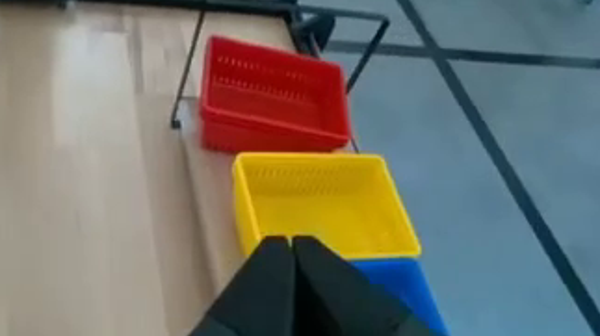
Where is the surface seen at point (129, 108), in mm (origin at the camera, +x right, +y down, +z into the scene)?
(-203, -71, 694)

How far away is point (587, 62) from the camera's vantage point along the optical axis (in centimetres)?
299.4

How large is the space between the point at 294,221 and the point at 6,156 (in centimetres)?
30.6

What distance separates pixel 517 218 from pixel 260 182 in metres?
1.747

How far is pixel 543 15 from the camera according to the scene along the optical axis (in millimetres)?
3144

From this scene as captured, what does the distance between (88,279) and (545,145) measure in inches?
87.63

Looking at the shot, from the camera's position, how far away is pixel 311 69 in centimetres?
65.4

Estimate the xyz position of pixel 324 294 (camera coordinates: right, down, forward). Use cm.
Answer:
(0.3, 1.7, 8.3)

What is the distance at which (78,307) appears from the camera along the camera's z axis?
52.6cm

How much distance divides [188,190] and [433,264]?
4.467 ft

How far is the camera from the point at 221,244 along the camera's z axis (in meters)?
0.574

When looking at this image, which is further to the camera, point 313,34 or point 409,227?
point 313,34

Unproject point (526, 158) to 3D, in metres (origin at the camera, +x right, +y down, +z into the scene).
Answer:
(0.831, -0.035, 2.363)

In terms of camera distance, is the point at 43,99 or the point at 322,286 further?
the point at 43,99

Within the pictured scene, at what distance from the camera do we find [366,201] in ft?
2.013

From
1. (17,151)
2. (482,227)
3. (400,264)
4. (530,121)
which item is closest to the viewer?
(400,264)

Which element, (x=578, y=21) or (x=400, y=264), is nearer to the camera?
(x=400, y=264)

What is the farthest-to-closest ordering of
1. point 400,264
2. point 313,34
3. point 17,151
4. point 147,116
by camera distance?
point 313,34 → point 147,116 → point 17,151 → point 400,264

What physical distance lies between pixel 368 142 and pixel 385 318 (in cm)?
206.2

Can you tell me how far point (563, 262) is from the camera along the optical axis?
2082 mm

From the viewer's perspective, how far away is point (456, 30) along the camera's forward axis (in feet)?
9.115

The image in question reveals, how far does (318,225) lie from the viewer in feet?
1.984

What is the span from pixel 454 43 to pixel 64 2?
219.5 cm
